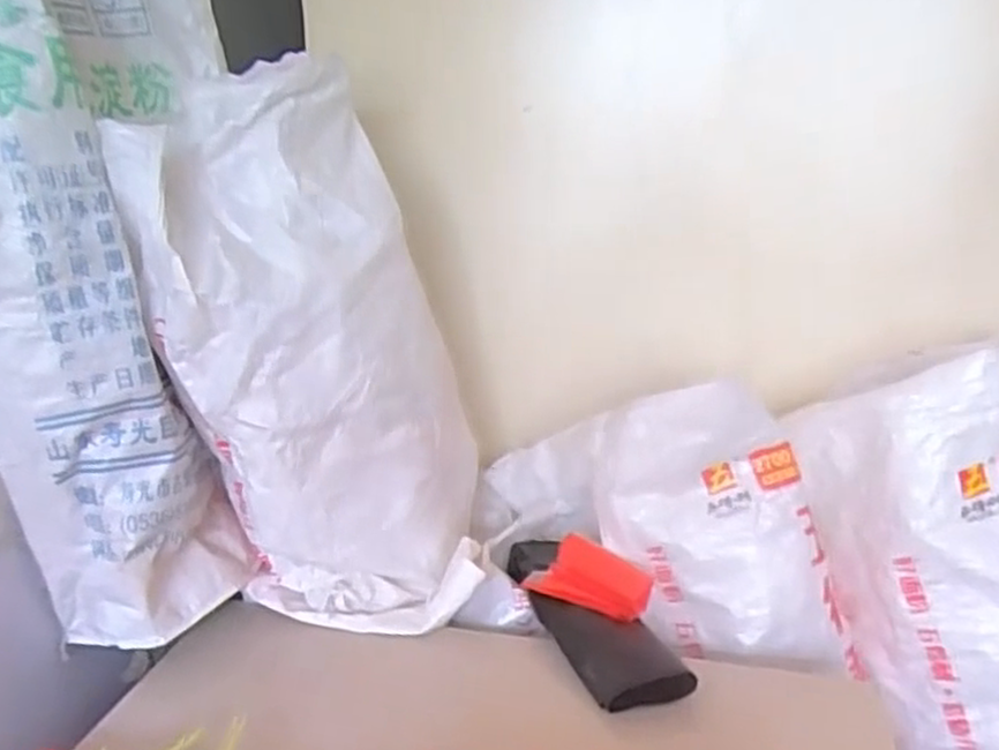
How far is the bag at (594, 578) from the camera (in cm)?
102.0
